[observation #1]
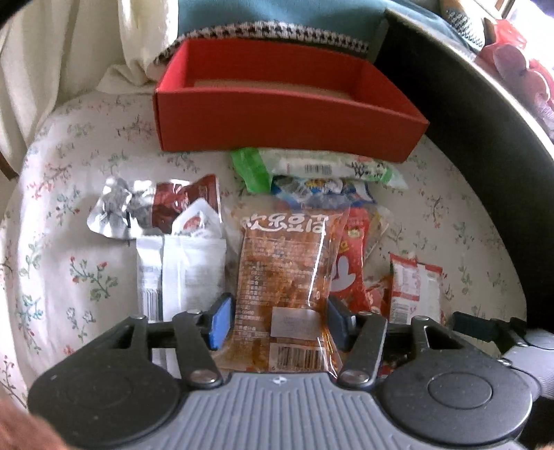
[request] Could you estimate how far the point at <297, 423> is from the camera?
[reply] The z-distance from the camera to the point at <297, 423> is 45mm.
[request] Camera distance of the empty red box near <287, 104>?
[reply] Measured from the camera, the empty red box near <287, 104> is 205mm away.
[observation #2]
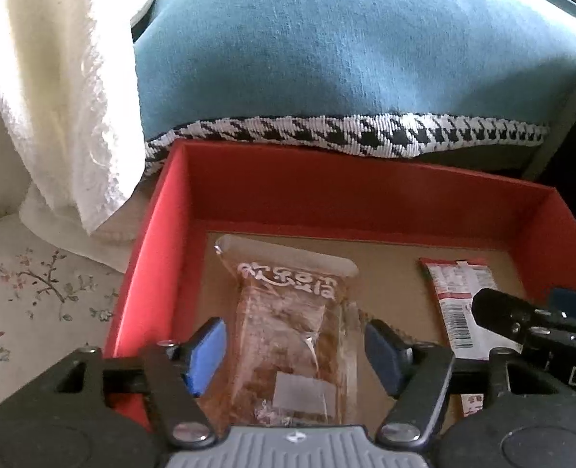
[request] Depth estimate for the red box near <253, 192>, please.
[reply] The red box near <253, 192> sits 226mm from the camera.
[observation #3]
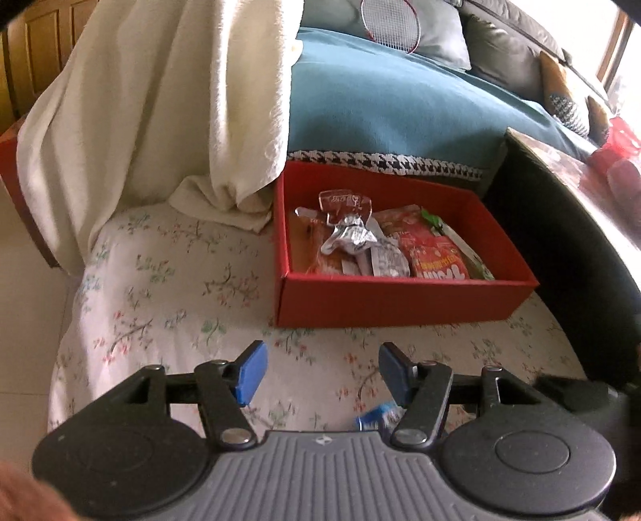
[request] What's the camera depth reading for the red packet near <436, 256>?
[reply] The red packet near <436, 256> has a depth from the camera of 318mm.
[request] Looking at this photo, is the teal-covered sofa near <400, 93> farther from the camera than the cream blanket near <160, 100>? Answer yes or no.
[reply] yes
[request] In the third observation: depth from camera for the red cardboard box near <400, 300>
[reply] Seen from the camera, the red cardboard box near <400, 300> lies at a depth of 248mm.
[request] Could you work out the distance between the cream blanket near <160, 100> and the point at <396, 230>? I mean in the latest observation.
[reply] The direct distance between the cream blanket near <160, 100> and the point at <396, 230> works out to 310mm.
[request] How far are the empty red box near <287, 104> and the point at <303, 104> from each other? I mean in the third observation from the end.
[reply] distance from the empty red box near <287, 104> to the point at <303, 104> is roughly 14mm
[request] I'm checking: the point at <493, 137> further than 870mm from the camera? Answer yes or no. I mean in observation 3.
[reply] no
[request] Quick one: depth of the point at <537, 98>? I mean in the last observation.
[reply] From the look of it, the point at <537, 98> is 877mm from the camera.
